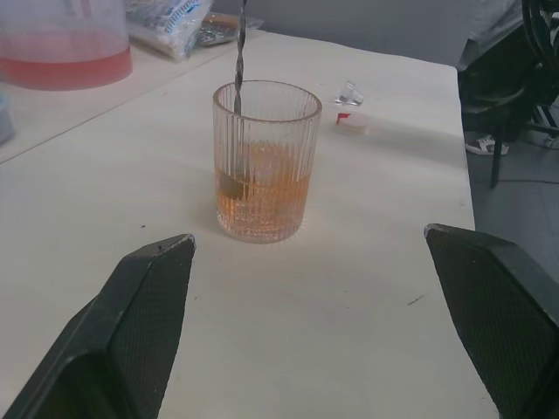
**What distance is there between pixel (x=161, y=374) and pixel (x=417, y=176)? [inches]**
Roughly 12.3 in in a straight line.

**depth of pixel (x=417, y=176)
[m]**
Close to 0.334 m.

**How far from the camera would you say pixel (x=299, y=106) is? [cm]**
24.2 cm from the camera.

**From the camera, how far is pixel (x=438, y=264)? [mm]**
Pixel (x=438, y=264) sits about 95 mm away.

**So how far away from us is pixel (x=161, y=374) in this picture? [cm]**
7.3 cm from the camera.

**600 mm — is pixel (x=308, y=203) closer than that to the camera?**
Yes

